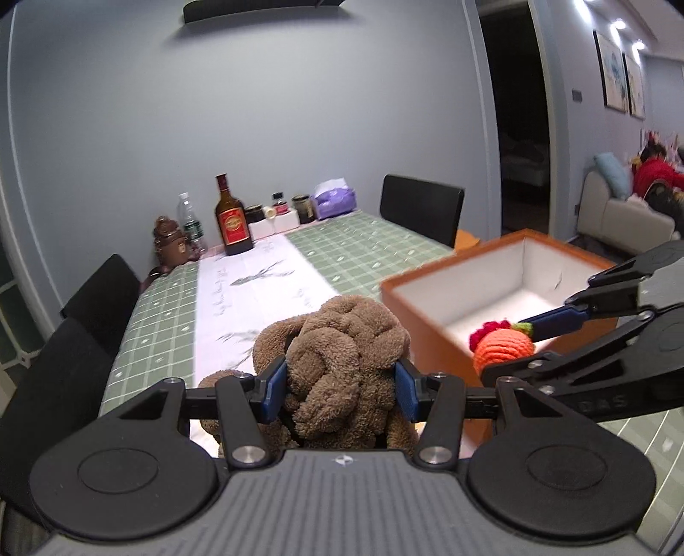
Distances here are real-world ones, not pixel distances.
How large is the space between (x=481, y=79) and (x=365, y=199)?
914 mm

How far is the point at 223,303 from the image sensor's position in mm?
682

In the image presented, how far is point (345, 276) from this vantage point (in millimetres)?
701

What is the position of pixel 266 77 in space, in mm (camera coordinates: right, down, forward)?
(-269, -733, 933)

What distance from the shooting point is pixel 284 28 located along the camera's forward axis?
2.863 feet

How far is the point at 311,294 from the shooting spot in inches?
25.75

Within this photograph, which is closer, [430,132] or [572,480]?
[572,480]

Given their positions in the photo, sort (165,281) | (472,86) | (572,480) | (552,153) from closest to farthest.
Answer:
(572,480) < (165,281) < (472,86) < (552,153)

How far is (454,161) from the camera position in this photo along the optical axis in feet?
4.474

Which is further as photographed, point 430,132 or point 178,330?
point 430,132

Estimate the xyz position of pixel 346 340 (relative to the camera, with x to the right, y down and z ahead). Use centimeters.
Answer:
(0.2, 2.4, 13.8)

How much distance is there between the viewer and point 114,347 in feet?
1.829

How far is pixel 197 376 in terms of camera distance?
0.464 m

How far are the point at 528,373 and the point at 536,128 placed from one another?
277.0 centimetres

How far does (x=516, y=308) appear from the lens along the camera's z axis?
488 millimetres

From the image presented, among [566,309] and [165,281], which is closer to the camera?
[566,309]

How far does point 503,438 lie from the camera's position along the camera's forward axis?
60 millimetres

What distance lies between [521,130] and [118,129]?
9.316 ft

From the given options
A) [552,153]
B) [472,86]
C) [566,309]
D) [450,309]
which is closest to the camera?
[566,309]

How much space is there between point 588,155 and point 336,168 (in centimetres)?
226.8

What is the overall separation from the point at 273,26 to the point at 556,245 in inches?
44.86

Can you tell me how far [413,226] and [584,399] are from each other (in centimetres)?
88.5

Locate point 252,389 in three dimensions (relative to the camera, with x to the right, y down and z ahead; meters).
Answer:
(-0.032, 0.037, 0.105)
